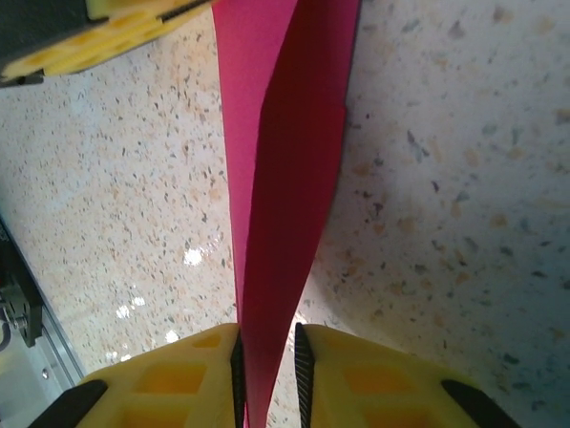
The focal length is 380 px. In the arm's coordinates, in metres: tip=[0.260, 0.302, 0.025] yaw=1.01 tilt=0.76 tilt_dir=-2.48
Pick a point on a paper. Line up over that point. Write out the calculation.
Paper: at (285, 22)
Spot straight below the gripper: (275, 338)
Error right in the image ≈ -0.005 m, ignoring height (the point only appears right of the landing spot because of the viewpoint)
Error up in the image ≈ 0.076 m
Image right, in the arm's axes = (cos(yaw), sin(yaw)) = (cos(1.01), sin(1.01)) = (0.532, 0.847)
Image up, in the arm's axes = (-sin(yaw), cos(yaw)) = (-0.847, 0.532)
Move = error right × image right + error up × image up = -0.005 × (0.532, 0.847) + 0.076 × (-0.847, 0.532) = (-0.067, 0.036) m
Goal = tip + move = (0.260, 0.302) + (-0.067, 0.036) = (0.193, 0.338) m
Distance to move = √((-0.067)² + 0.036²) = 0.076 m
Already lined up (within 0.02 m)? 0.076 ≥ 0.02, so no
